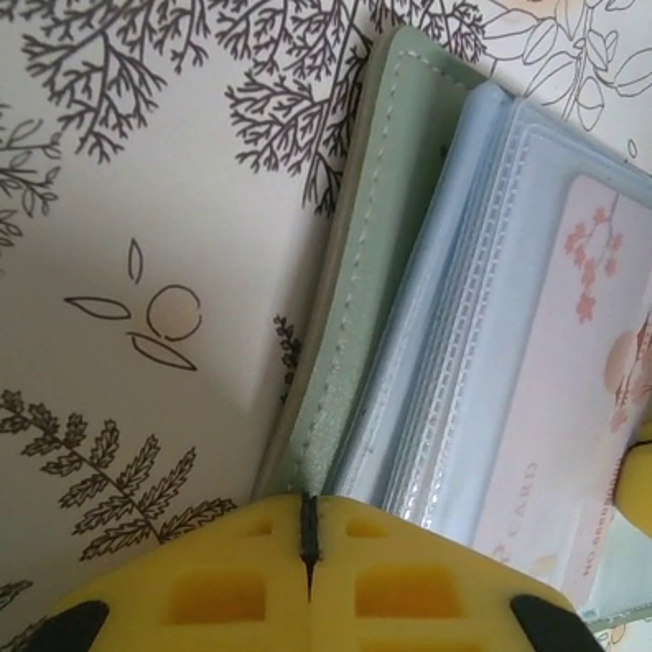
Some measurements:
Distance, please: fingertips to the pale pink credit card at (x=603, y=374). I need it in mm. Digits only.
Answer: 68
